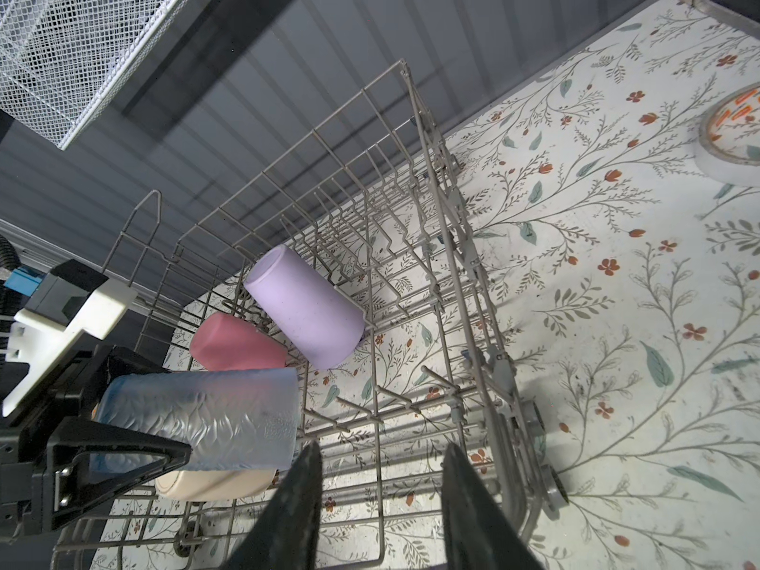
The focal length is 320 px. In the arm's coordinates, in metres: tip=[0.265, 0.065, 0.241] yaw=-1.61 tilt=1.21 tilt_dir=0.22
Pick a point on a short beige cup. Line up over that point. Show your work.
Short beige cup: at (218, 483)
Going straight down, the gripper lands at: (547, 511)
Gap right in the image ≈ -0.282 m
Gap up in the image ≈ 0.028 m
Image right, in the arm's axes = (cos(yaw), sin(yaw)) = (cos(-1.61), sin(-1.61)) = (-0.039, -0.999)
Image up, in the arm's axes = (-sin(yaw), cos(yaw)) = (0.999, -0.039)
Move = gap right * image right + gap up * image up = -0.282 * (-0.039, -0.999) + 0.028 * (0.999, -0.039) = (0.039, 0.281) m
Target = tip + move = (0.265, 0.065) + (0.039, 0.281) = (0.304, 0.346) m
Distance to move = sqrt(0.039^2 + 0.281^2) = 0.284 m
Lined up to begin with (within 0.02 m)? 0.284 >= 0.02, so no
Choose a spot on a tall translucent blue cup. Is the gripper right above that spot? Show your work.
Tall translucent blue cup: at (218, 419)
Going straight down, the gripper lands at: (547, 511)
Gap right in the image ≈ -0.190 m
Gap up in the image ≈ 0.055 m
Image right, in the arm's axes = (cos(yaw), sin(yaw)) = (cos(-1.61), sin(-1.61)) = (-0.039, -0.999)
Image up, in the arm's axes = (-sin(yaw), cos(yaw)) = (0.999, -0.039)
Move = gap right * image right + gap up * image up = -0.190 * (-0.039, -0.999) + 0.055 * (0.999, -0.039) = (0.062, 0.188) m
Target = tip + move = (0.265, 0.065) + (0.062, 0.188) = (0.327, 0.253) m
Distance to move = sqrt(0.062^2 + 0.188^2) = 0.198 m
Lined up (within 0.02 m)? 0.198 >= 0.02, so no
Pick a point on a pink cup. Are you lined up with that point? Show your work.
Pink cup: at (233, 346)
Going straight down, the gripper lands at: (547, 511)
Gap right in the image ≈ -0.295 m
Gap up in the image ≈ 0.166 m
Image right, in the arm's axes = (cos(yaw), sin(yaw)) = (cos(-1.61), sin(-1.61)) = (-0.039, -0.999)
Image up, in the arm's axes = (-sin(yaw), cos(yaw)) = (0.999, -0.039)
Move = gap right * image right + gap up * image up = -0.295 * (-0.039, -0.999) + 0.166 * (0.999, -0.039) = (0.177, 0.288) m
Target = tip + move = (0.265, 0.065) + (0.177, 0.288) = (0.442, 0.353) m
Distance to move = sqrt(0.177^2 + 0.288^2) = 0.338 m
Lined up (within 0.02 m)? 0.338 >= 0.02, so no
